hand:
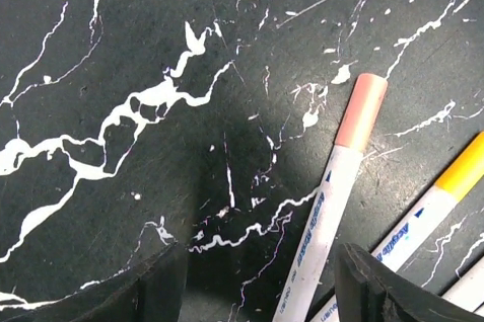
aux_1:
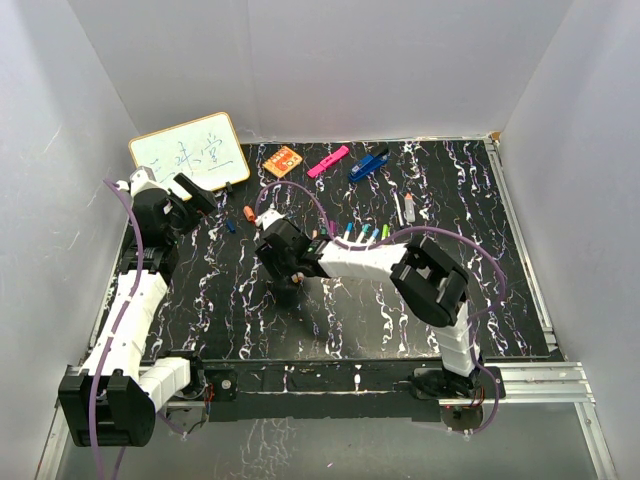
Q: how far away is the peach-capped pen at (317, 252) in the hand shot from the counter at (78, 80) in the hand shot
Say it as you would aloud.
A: five inches
